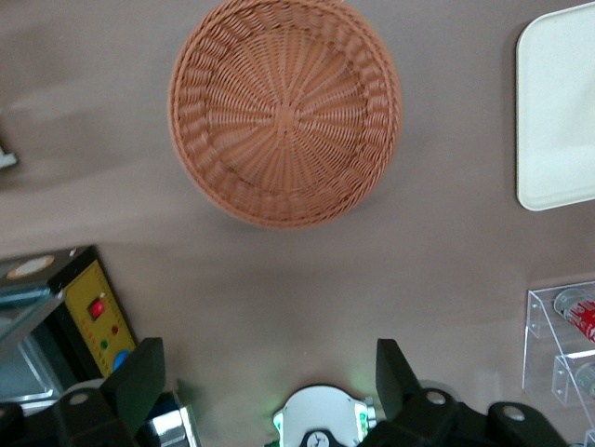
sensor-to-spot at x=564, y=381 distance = 0.68 metres
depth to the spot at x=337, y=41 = 0.45 metres
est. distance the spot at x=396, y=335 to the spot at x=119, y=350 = 0.48 metres
